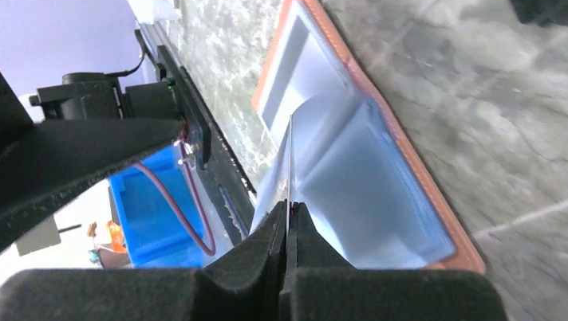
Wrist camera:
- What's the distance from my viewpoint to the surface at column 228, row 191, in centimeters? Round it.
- 39 cm.
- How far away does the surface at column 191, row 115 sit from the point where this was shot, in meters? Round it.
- 0.42 m.
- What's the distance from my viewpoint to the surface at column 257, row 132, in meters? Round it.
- 0.28 m.
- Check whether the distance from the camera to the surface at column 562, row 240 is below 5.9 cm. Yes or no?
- No.
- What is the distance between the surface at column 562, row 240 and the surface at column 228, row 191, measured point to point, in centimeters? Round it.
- 33 cm.
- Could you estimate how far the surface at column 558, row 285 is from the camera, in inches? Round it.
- 4 in.
